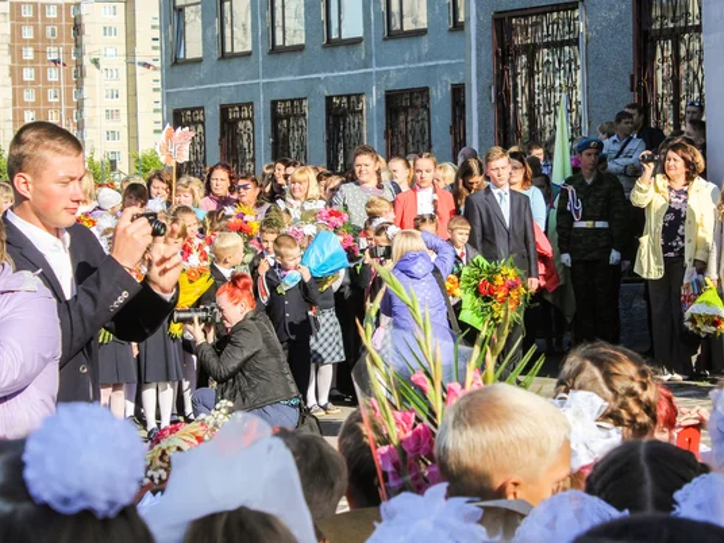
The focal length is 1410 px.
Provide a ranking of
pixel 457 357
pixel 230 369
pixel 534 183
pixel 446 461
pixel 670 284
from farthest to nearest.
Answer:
pixel 534 183 → pixel 670 284 → pixel 230 369 → pixel 457 357 → pixel 446 461

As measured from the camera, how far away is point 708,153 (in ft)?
44.2

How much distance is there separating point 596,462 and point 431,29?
25.9 metres

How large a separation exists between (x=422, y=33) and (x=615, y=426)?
985 inches

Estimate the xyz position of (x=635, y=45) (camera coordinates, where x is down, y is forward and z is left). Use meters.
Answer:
(-2.79, 17.39, -3.37)

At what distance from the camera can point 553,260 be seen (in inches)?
517

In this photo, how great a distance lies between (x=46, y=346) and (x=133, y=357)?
6.43 m

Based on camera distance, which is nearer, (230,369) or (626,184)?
(230,369)

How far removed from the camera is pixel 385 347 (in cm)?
367

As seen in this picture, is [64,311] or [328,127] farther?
[328,127]

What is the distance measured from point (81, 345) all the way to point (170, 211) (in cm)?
751

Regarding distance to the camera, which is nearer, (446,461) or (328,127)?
(446,461)

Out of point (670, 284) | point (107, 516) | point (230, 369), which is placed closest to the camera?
point (107, 516)

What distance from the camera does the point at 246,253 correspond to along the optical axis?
11.8m

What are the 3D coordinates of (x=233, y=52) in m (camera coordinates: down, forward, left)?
(-5.18, 33.31, 3.05)

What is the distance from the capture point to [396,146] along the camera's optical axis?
29469 mm

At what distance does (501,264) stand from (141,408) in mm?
3083

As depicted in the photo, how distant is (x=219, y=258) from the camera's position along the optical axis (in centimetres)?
1112

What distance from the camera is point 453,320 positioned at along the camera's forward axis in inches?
391

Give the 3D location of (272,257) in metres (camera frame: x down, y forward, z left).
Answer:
(-0.12, 11.51, 0.73)

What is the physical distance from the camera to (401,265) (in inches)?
393

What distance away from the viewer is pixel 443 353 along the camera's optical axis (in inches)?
146

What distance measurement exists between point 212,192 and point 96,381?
10.3m
